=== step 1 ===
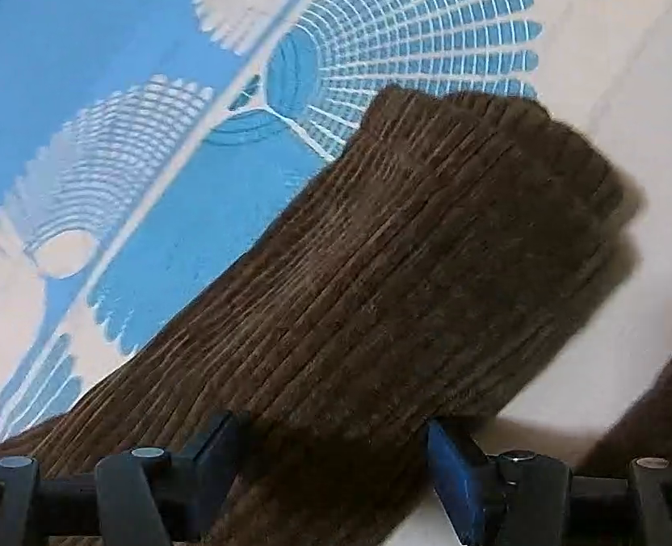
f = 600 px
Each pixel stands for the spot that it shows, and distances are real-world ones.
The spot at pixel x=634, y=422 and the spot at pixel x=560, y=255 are 5 cm apart.
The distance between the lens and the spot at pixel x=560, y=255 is 15 cm.
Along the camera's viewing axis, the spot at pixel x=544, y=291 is 15 cm out.
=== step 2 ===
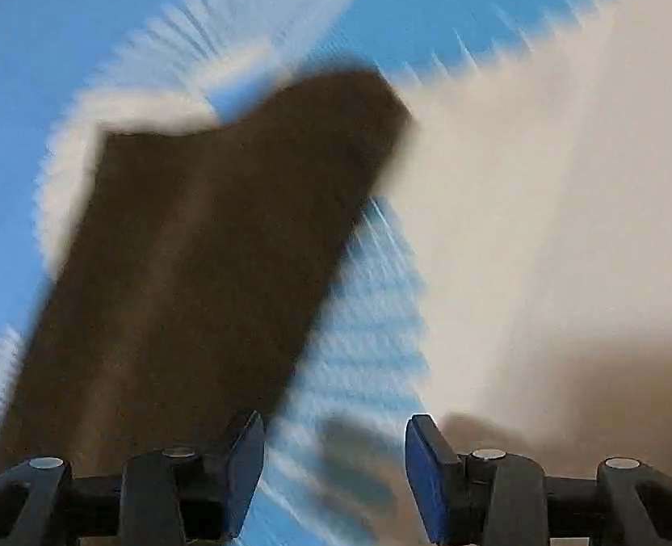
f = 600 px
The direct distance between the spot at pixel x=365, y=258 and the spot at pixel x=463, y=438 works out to 7 cm.
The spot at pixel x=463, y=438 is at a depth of 16 cm.
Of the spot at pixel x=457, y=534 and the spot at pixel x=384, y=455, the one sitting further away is the spot at pixel x=384, y=455.
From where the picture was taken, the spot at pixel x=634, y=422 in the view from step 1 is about 14 cm away.
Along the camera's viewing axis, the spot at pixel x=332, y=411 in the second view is 18 cm out.
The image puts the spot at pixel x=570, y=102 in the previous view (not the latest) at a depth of 17 cm.
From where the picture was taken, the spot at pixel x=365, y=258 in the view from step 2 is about 20 cm away.
